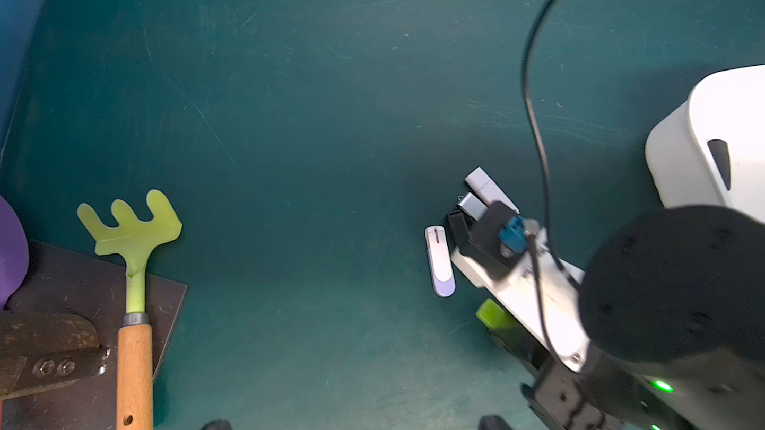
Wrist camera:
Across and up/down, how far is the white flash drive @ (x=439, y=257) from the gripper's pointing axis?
right by 7.0 cm and down by 8.8 cm
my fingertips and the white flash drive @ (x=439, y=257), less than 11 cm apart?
no
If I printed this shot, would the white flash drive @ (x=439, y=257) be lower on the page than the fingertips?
no
